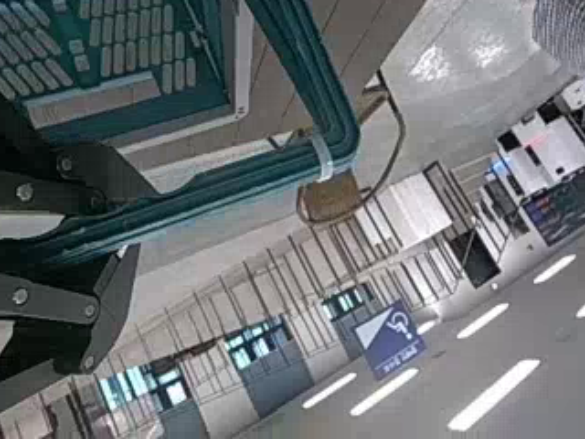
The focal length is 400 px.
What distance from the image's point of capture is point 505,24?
2640mm

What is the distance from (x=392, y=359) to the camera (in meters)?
3.72

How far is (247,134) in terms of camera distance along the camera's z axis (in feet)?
2.43

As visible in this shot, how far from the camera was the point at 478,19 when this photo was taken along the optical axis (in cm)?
243.4

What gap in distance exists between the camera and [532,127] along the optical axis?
554.7cm

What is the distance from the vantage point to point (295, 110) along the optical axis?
72.9 centimetres

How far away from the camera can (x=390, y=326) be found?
12.655 feet

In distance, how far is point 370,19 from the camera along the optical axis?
0.58m
